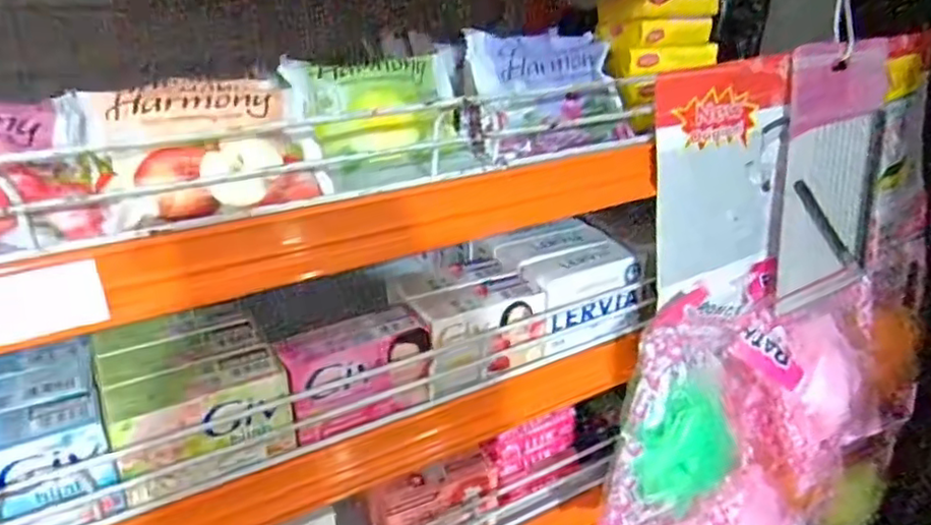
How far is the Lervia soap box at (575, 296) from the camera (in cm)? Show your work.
Edges: (545, 304), (641, 277)
Physical size ≈ 7.6 cm
Size in the image = √((641 - 545)² + (304 - 277)²) = 100 px
Focal length ≈ 650 px
Depth = focal length · physical size / size in the image = 650 · 7.6 / 100 = 49.4 cm
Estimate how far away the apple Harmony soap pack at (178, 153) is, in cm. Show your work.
Edges: (53, 144), (287, 106)
Physical size ≈ 11.6 cm
Size in the image = √((287 - 53)² + (144 - 106)²) = 237 px
Depth = focal length · physical size / size in the image = 650 · 11.6 / 237 = 31.8 cm
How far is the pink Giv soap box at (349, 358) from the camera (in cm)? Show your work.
Edges: (289, 389), (431, 346)
Physical size ≈ 9.3 cm
Size in the image = √((431 - 289)² + (389 - 346)²) = 148 px
Depth = focal length · physical size / size in the image = 650 · 9.3 / 148 = 40.8 cm
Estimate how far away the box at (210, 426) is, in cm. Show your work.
Edges: (110, 442), (288, 390)
Physical size ≈ 10.4 cm
Size in the image = √((288 - 110)² + (442 - 390)²) = 185 px
Depth = focal length · physical size / size in the image = 650 · 10.4 / 185 = 36.5 cm
